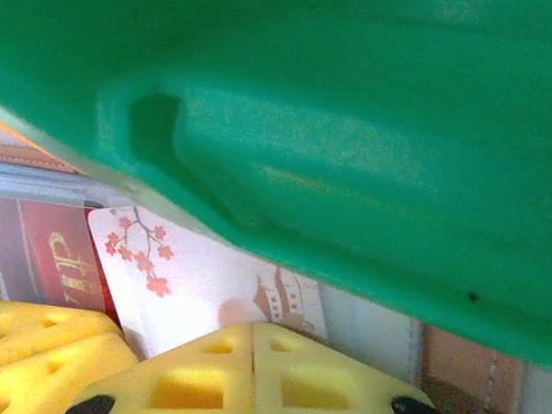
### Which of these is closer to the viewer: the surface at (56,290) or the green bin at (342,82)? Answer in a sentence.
The closer one is the green bin at (342,82).

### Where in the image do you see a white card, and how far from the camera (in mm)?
(192,277), 97 millimeters

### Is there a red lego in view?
Nope.

